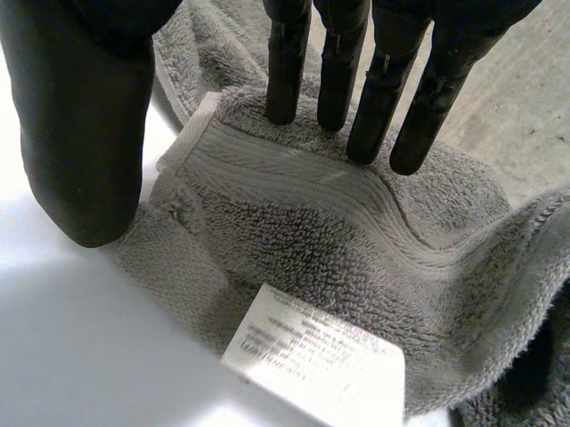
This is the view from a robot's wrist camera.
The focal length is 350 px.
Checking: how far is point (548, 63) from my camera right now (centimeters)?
54 cm

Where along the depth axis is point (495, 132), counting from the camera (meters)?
0.59 m

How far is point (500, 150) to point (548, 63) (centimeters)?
14 cm

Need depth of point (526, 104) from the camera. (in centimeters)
56 cm

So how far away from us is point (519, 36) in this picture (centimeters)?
56 cm

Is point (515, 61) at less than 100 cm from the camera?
yes

